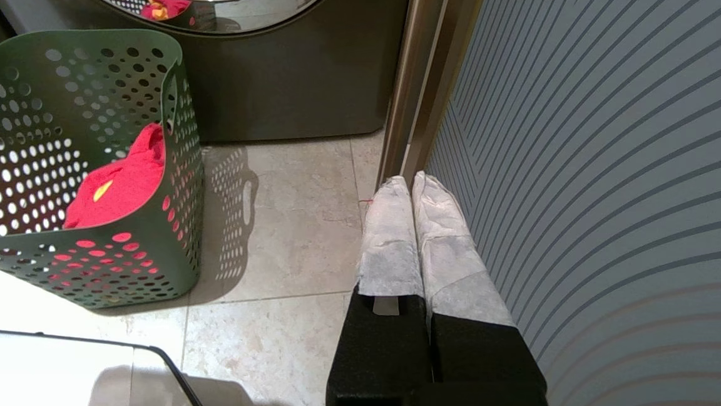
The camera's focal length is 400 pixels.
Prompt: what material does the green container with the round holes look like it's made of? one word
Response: Plastic

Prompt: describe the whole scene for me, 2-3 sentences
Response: A wrist camera looks down at a beige tiled floor, with a black gripper whose two fingers are wrapped in whitish tape. On the left is a green perforated laundry basket with a red cloth inside, in front of a dark appliance with a round glass door that looks like a washer or dryer. A grey panel with dark curved lines fills the right side, next to a brown metallic frame.

Prompt: Checking: how far is the basket at (x=69, y=103) from my camera right now? Answer in a sentence.
Response: It's roughly 77.4 centimeters from the lens.

Prompt: Depth reading at the spot at pixel (x=87, y=52)? Tell me briefly.
Response: Somewhere near 72.6 centimeters.

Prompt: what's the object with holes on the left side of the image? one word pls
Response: Basket

Prompt: The spot at pixel (x=41, y=71): less than 29 centimeters from camera? Return a boolean.
Response: false

